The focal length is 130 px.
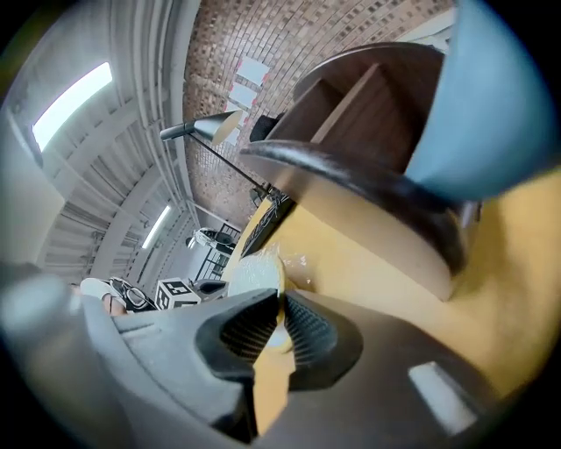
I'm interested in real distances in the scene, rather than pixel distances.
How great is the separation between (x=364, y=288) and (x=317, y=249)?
0.243ft

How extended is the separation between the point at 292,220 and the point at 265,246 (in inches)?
3.84

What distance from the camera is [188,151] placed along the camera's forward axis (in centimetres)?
206.7

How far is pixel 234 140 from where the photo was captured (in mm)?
1652

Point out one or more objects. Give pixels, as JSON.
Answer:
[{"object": "wooden organizer", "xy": [368, 115]}]

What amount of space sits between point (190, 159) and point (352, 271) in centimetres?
321.6

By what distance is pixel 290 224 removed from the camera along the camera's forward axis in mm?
257

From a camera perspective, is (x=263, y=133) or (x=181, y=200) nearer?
(x=263, y=133)

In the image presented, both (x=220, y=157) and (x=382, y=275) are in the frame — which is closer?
(x=382, y=275)

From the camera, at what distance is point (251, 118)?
130.2 centimetres

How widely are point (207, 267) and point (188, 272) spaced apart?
2.992 ft

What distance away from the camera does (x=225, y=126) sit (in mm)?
353

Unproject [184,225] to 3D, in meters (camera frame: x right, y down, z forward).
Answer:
(-3.670, 0.078, 4.358)

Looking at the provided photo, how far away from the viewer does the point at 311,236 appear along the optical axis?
179 millimetres

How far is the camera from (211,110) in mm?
1275

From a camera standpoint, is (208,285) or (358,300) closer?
(358,300)

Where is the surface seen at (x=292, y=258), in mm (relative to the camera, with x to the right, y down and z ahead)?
(16, 50, 190)

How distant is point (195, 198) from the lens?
3933mm
